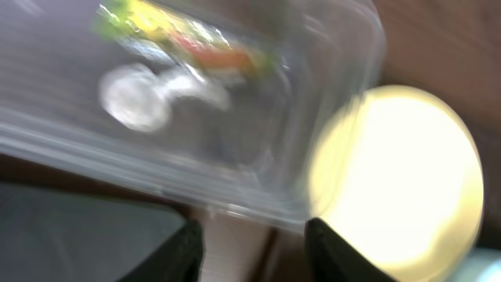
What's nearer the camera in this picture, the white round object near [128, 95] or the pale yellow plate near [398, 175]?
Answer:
white round object
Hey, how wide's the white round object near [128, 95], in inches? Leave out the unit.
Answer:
1.6
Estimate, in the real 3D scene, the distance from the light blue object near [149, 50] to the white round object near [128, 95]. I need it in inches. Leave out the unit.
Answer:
1.7
